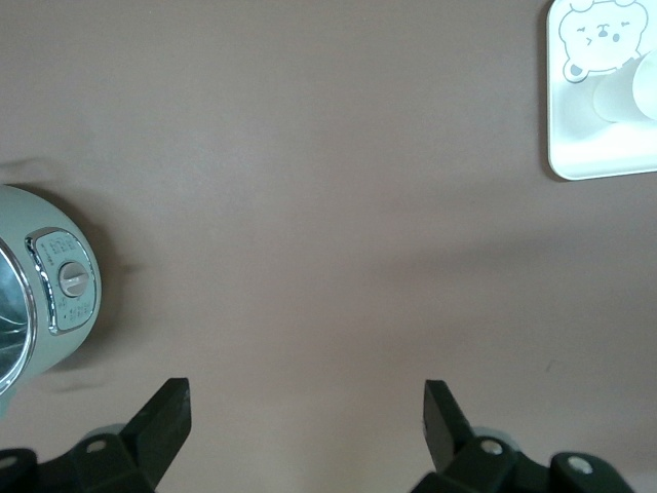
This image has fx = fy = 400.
**Distance of pixel (376, 274) from the lens? A rough figure will do.**
53 cm.

**Measure pixel (376, 274) to pixel (475, 257), straight line. A rough figure will do.**
13 cm.

**is the camera less than 100 cm away from pixel (253, 217)**
Yes.

**does pixel (475, 257) exceed 30 cm in distance from the camera**
Yes.

